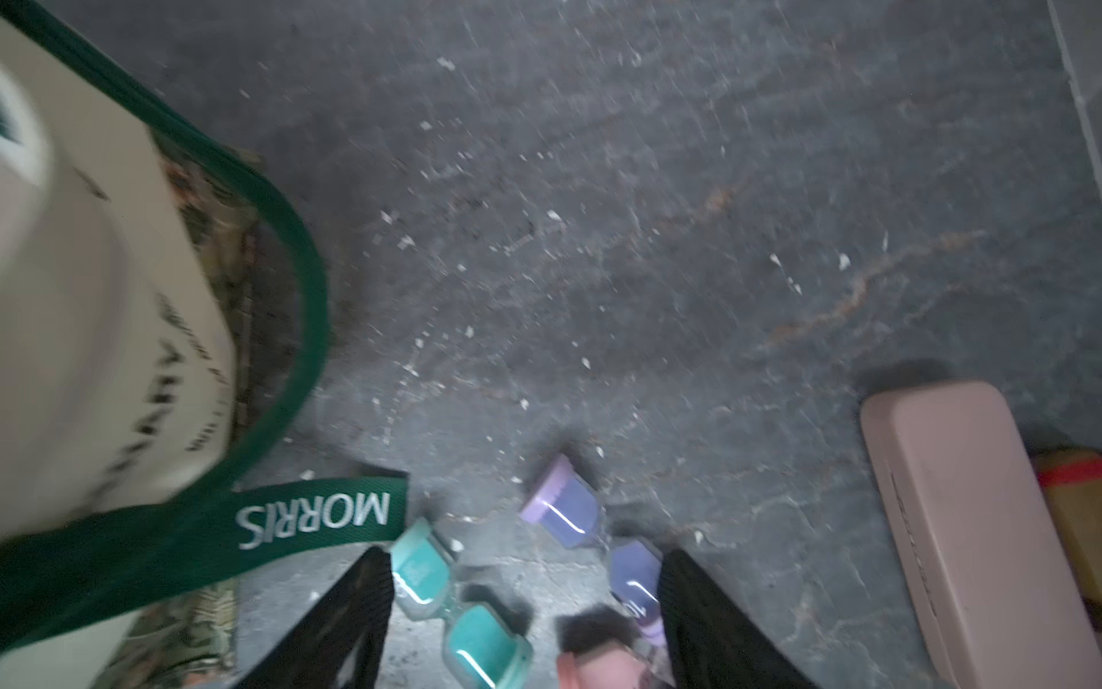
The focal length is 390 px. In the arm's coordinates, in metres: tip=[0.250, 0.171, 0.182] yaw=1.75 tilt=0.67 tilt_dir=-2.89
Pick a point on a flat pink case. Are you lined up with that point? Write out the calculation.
Flat pink case: pixel (966, 524)
Going straight down, the gripper lands at: (547, 489)
Gap right in the picture: about 0.237 m
Gap up in the picture: about -0.015 m
Picture right, in the arm's axes = (cos(yaw), sin(yaw)) = (cos(1.75), sin(1.75)) = (-0.178, 0.984)
Picture up, in the arm's axes = (-sin(yaw), cos(yaw)) = (-0.984, -0.178)
Move = gap right * picture right + gap up * picture up = 0.237 * (-0.178, 0.984) + (-0.015) * (-0.984, -0.178) = (-0.027, 0.236) m
New position = tip + move = (0.250, 0.171) + (-0.027, 0.236) = (0.223, 0.407) m
Length of the move = sqrt((-0.027)^2 + 0.236^2) = 0.238 m
Lined up (within 0.02 m)? 0.238 >= 0.02, so no
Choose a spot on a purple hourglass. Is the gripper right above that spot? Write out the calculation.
Purple hourglass: pixel (567, 515)
Going straight down, the gripper lands at: (547, 489)
Gap right in the picture: about 0.012 m
Gap up in the picture: about -0.014 m
Picture right, in the arm's axes = (cos(yaw), sin(yaw)) = (cos(1.75), sin(1.75)) = (-0.178, 0.984)
Picture up, in the arm's axes = (-sin(yaw), cos(yaw)) = (-0.984, -0.178)
Move = gap right * picture right + gap up * picture up = 0.012 * (-0.178, 0.984) + (-0.014) * (-0.984, -0.178) = (0.012, 0.014) m
New position = tip + move = (0.250, 0.171) + (0.012, 0.014) = (0.262, 0.185) m
Length of the move = sqrt(0.012^2 + 0.014^2) = 0.018 m
Lined up (within 0.02 m)? 0.018 < 0.02, so yes
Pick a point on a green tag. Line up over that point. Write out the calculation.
Green tag: pixel (316, 515)
Going straight down, the gripper lands at: (547, 489)
Gap right in the picture: about -0.137 m
Gap up in the picture: about -0.018 m
Picture right, in the arm's axes = (cos(yaw), sin(yaw)) = (cos(1.75), sin(1.75)) = (-0.178, 0.984)
Picture up, in the arm's axes = (-sin(yaw), cos(yaw)) = (-0.984, -0.178)
Move = gap right * picture right + gap up * picture up = -0.137 * (-0.178, 0.984) + (-0.018) * (-0.984, -0.178) = (0.042, -0.132) m
New position = tip + move = (0.250, 0.171) + (0.042, -0.132) = (0.292, 0.039) m
Length of the move = sqrt(0.042^2 + (-0.132)^2) = 0.139 m
Already lined up (within 0.02 m)? 0.139 >= 0.02, so no
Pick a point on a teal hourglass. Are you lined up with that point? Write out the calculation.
Teal hourglass: pixel (457, 615)
Going straight down, the gripper lands at: (547, 489)
Gap right in the picture: about -0.058 m
Gap up in the picture: about -0.078 m
Picture right, in the arm's axes = (cos(yaw), sin(yaw)) = (cos(1.75), sin(1.75)) = (-0.178, 0.984)
Picture up, in the arm's axes = (-sin(yaw), cos(yaw)) = (-0.984, -0.178)
Move = gap right * picture right + gap up * picture up = -0.058 * (-0.178, 0.984) + (-0.078) * (-0.984, -0.178) = (0.087, -0.043) m
New position = tip + move = (0.250, 0.171) + (0.087, -0.043) = (0.337, 0.128) m
Length of the move = sqrt(0.087^2 + (-0.043)^2) = 0.097 m
Lined up (within 0.02 m)? 0.097 >= 0.02, so no
